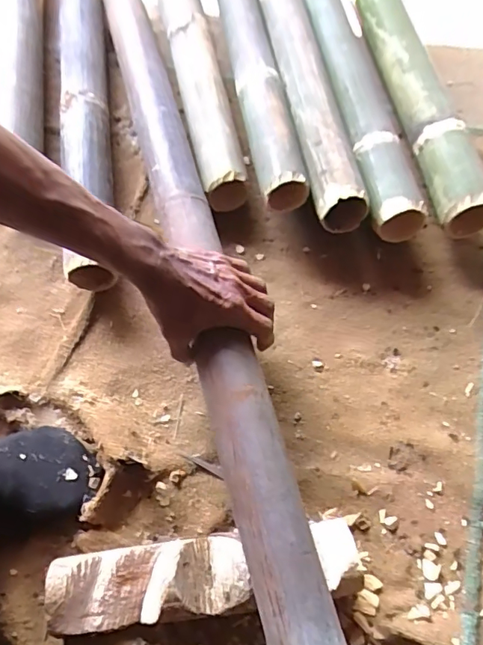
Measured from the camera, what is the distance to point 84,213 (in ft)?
1.445

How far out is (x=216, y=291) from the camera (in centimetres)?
49.9

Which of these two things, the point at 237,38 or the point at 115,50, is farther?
the point at 115,50

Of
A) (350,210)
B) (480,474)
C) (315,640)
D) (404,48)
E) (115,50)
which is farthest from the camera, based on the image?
(115,50)

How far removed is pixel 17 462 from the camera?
51.8 cm

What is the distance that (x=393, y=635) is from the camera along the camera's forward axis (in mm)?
465

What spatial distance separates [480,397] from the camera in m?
0.590

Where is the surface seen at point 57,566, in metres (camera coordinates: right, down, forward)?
(-0.180, 0.237, 0.461)

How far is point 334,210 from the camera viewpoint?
615 millimetres

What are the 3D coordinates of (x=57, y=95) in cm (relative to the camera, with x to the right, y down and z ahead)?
(-26.5, -32.2, 75.5)

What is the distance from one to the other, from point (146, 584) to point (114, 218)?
1.173 ft

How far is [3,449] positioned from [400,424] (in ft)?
1.463

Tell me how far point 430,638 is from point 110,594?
1.043 feet

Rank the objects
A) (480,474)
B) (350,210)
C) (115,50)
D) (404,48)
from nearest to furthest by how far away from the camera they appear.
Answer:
1. (480,474)
2. (350,210)
3. (404,48)
4. (115,50)

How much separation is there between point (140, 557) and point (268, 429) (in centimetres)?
18.3

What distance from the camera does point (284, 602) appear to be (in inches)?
15.61

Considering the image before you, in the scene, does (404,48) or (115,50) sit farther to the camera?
(115,50)

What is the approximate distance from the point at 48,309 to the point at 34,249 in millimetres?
89

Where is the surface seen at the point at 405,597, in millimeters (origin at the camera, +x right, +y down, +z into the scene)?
(169, 282, 486)

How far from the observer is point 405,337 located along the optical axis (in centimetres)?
62.8

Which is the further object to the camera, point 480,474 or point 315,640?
point 480,474

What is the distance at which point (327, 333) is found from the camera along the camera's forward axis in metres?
0.628

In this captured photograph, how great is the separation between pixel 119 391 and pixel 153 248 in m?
0.195
